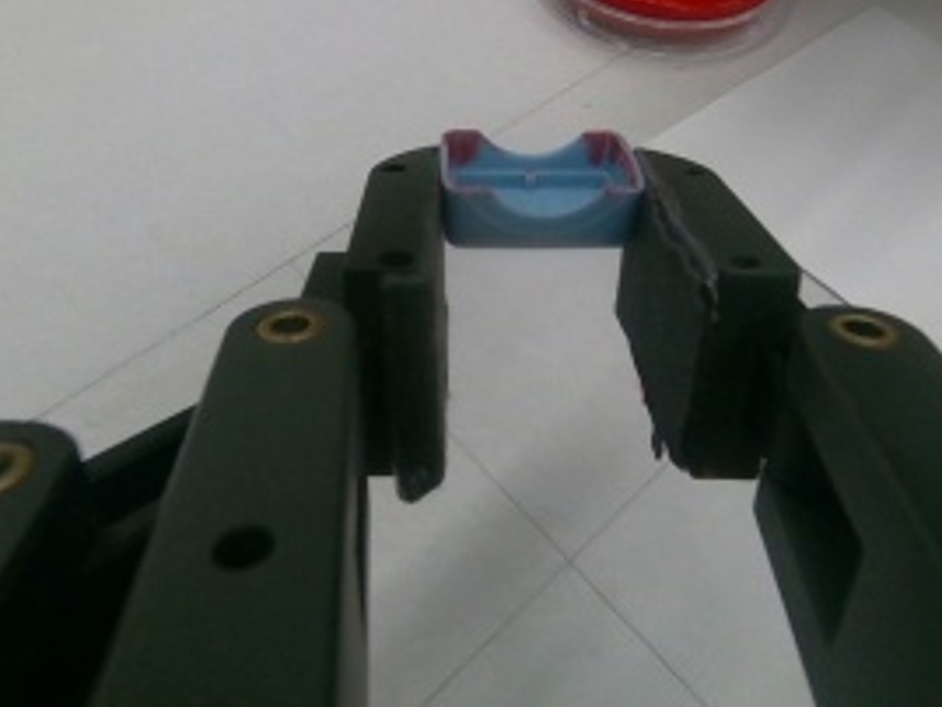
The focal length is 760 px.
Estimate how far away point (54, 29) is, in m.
0.219
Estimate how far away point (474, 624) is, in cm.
13.2
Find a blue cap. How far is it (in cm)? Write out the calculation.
Location: (541, 194)
Endpoints: (446, 189), (642, 189)
Apparent size = 642 - 446 = 196 px
Real size ~ 2.8 cm
Distance = focal length * real size / apparent size = 760 * 2.8 / 196 = 10.9 cm
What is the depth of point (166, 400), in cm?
15.4
